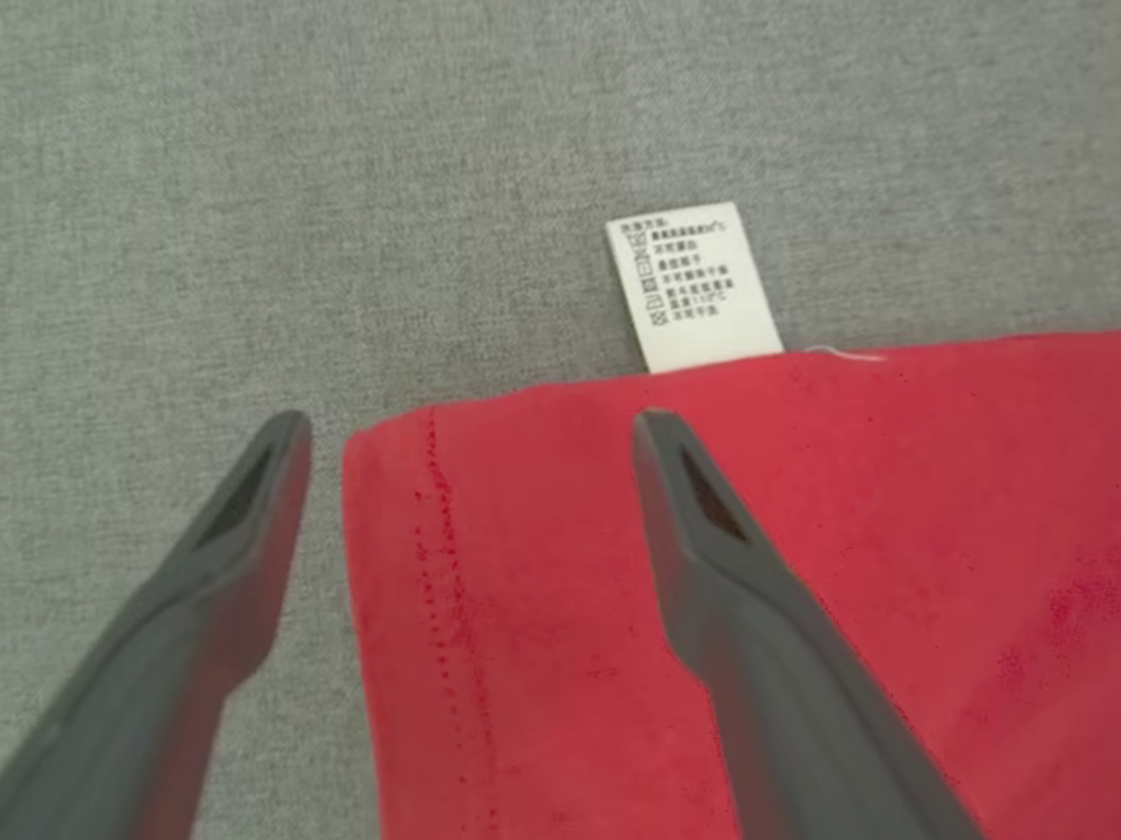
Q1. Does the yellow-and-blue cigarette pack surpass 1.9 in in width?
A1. Not in view

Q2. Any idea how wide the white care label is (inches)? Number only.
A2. 0.9

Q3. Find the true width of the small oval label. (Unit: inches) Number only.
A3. No small oval label in view

